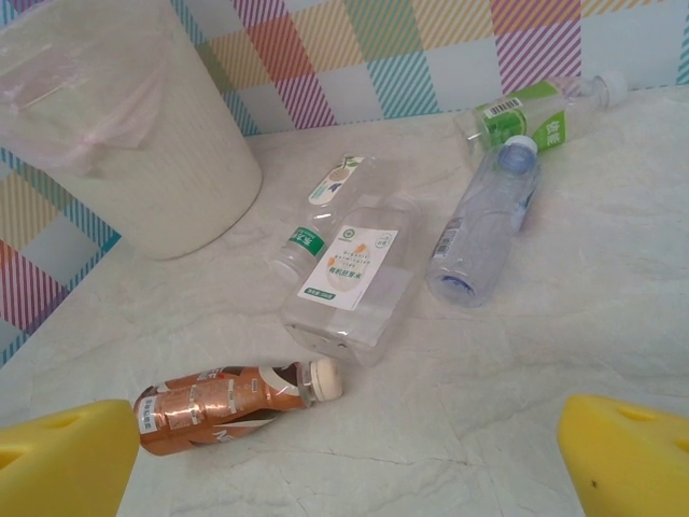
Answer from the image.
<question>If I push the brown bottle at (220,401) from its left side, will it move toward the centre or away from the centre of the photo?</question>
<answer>toward the centre</answer>
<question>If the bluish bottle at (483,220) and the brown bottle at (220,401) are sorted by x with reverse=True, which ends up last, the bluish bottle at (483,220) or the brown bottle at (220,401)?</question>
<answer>the brown bottle</answer>
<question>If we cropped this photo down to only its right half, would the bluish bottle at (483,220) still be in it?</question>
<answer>yes</answer>
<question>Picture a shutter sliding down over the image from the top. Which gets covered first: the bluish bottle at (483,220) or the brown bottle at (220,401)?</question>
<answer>the bluish bottle</answer>
